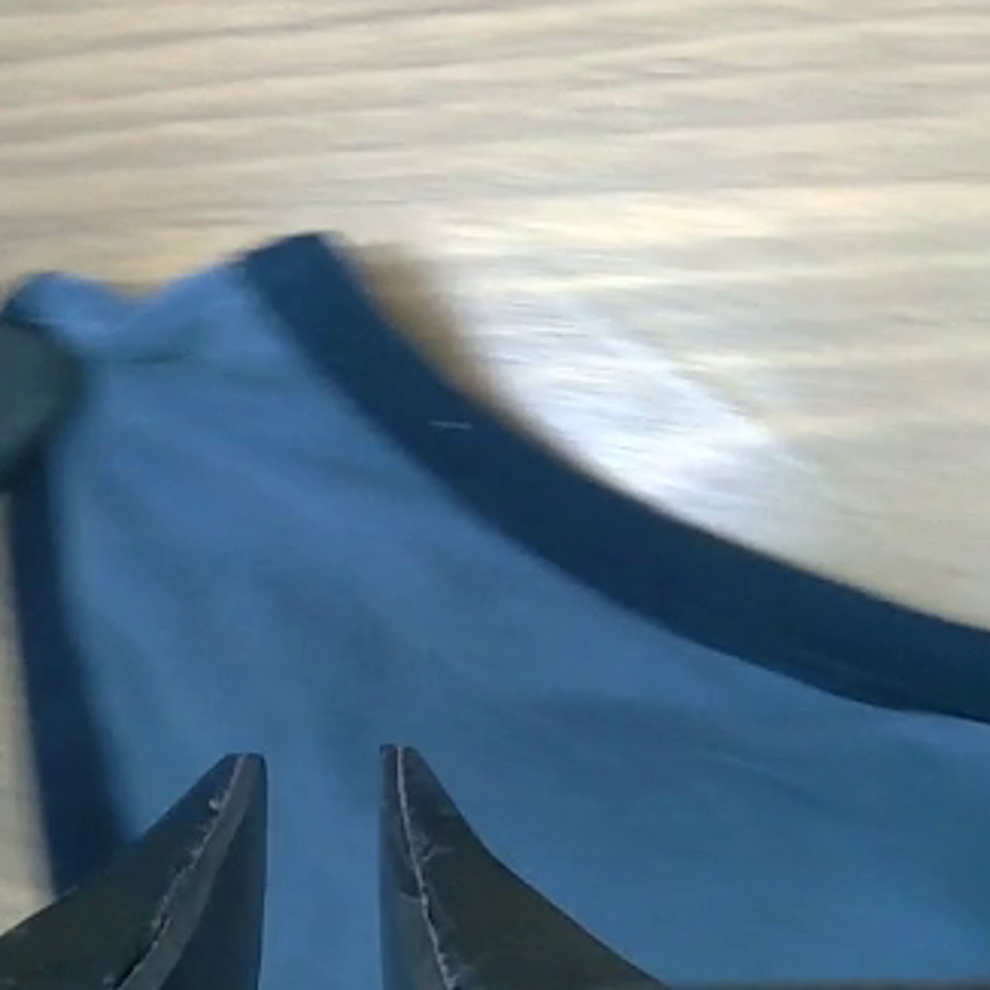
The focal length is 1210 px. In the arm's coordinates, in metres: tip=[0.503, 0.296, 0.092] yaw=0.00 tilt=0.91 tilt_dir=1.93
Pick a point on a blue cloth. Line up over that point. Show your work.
Blue cloth: at (299, 554)
Spot straight below the gripper: (463, 727)
Error right in the image ~ -0.028 m
Error up in the image ~ 0.029 m
Image right, in the arm's axes = (cos(yaw), sin(yaw)) = (cos(0.00), sin(0.00)) = (1.000, 0.000)
Image up, in the arm's axes = (-sin(yaw), cos(yaw)) = (0.000, 1.000)
Move = error right * image right + error up * image up = -0.028 * (1.000, 0.000) + 0.029 * (0.000, 1.000) = (-0.028, 0.029) m
Goal = tip + move = (0.503, 0.296) + (-0.028, 0.029) = (0.475, 0.325) m
Length of the move = sqrt((-0.028)**2 + 0.029**2) = 0.040 m
Lined up before moving (within 0.02 m)? 0.040 >= 0.02, so no
